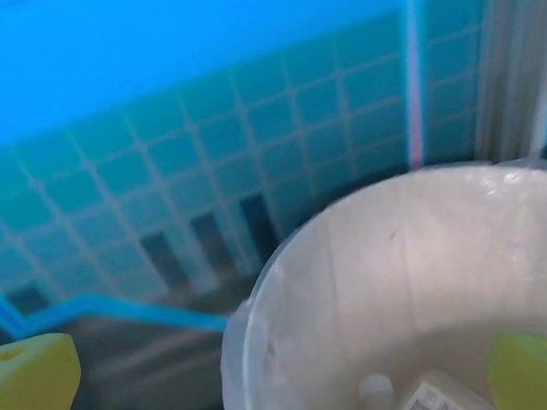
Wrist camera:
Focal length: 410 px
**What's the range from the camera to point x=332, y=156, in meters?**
Approximately 0.337 meters.

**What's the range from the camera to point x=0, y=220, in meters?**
Approximately 0.287 meters.

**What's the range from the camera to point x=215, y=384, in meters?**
Approximately 0.465 meters.

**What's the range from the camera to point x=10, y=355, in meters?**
Approximately 0.078 meters.

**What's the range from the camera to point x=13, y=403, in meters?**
Approximately 0.072 meters.

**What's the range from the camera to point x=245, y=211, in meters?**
Approximately 0.344 meters.

